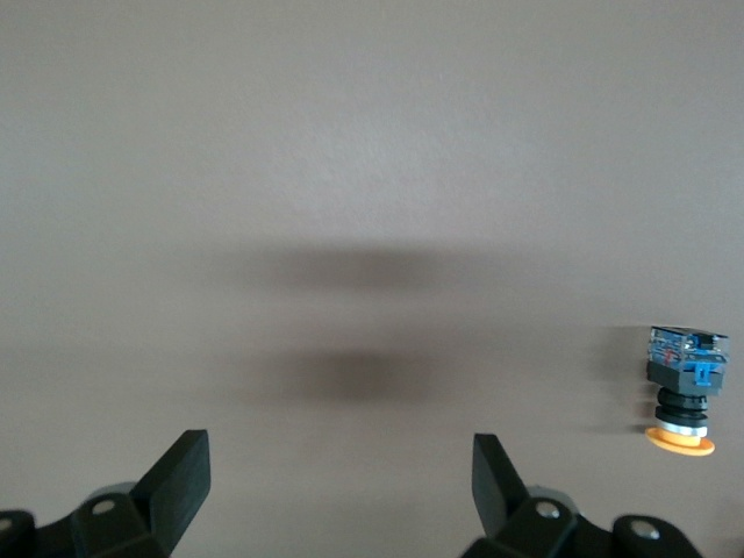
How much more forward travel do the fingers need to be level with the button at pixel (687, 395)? 120 mm
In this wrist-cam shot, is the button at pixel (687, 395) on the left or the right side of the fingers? right
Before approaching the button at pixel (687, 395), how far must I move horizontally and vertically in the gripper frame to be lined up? 215 mm right; 29 mm down
